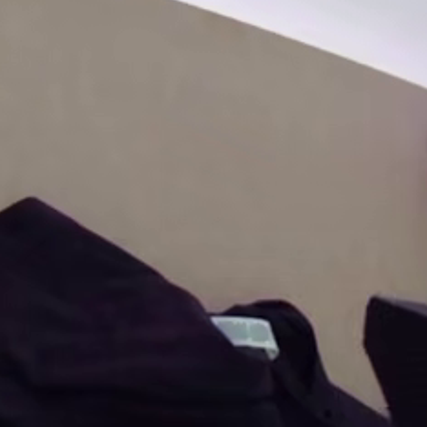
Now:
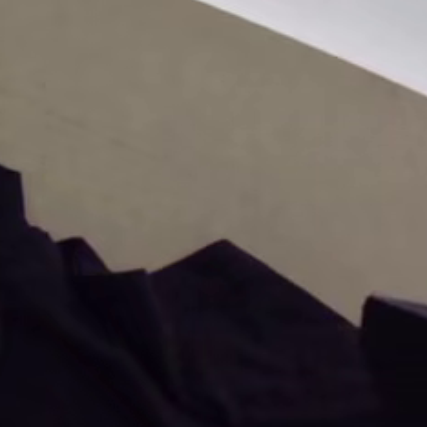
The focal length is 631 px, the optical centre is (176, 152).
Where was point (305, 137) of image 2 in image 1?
[132, 87]
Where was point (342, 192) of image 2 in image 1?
[169, 141]
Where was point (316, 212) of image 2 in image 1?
[139, 163]
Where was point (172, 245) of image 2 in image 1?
out of view
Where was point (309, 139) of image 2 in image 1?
[136, 89]
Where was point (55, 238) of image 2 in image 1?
out of view
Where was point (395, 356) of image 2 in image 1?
on the gripper
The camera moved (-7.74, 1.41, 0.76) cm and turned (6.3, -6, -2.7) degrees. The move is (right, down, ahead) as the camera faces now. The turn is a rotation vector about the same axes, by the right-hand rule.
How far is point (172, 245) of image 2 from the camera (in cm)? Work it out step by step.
In image 1: out of view, so can't triangulate
Depth ≈ 35.5 cm
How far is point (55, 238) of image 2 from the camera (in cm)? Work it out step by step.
In image 1: out of view, so can't triangulate
Depth ≈ 32.3 cm
